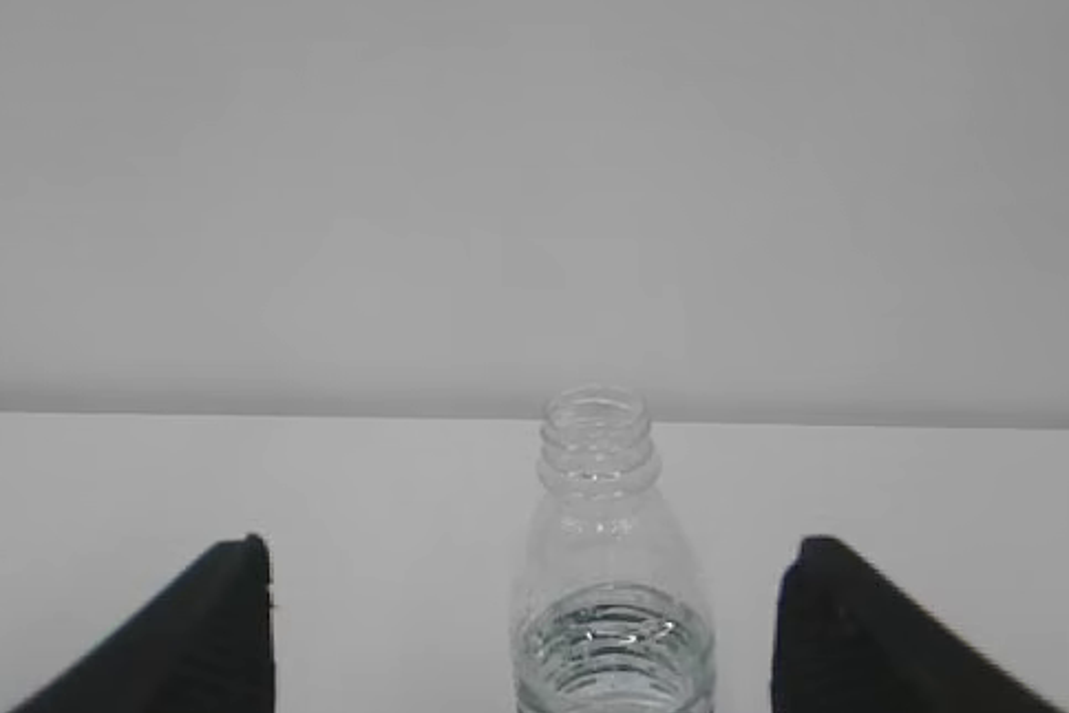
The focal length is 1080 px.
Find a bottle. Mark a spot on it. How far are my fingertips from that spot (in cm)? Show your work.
Where the fingertips would meet: at (515, 580), depth ≈ 12.1 cm
Bottle: at (612, 623), depth ≈ 29.0 cm
Forward = object depth - fingertip depth = 29.0 - 12.1 = 16.9 cm
Right of the fingertips ≈ 2.4 cm
Down from the fingertips ≈ 4.7 cm
Total distance = sqrt(forward^2 + right^2 + down^2) = sqrt(16.9^2 + 2.4^2 + 4.7^2) = 17.7 cm
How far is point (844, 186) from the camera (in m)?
0.532
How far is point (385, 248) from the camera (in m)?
0.601
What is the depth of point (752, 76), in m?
0.513
